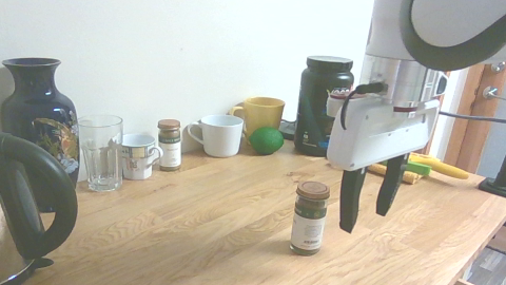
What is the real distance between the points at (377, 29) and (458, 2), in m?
0.15
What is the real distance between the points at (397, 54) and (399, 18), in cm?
9.8
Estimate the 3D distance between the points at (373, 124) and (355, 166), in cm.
5.5
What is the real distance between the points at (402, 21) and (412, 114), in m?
0.20
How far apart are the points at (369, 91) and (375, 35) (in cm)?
6.8
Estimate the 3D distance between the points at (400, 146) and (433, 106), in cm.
7.7
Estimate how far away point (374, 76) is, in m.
0.49
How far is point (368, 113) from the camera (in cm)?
47.1
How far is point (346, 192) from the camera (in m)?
0.54
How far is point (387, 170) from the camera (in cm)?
59.3
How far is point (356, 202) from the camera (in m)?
0.54
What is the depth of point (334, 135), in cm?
48.4
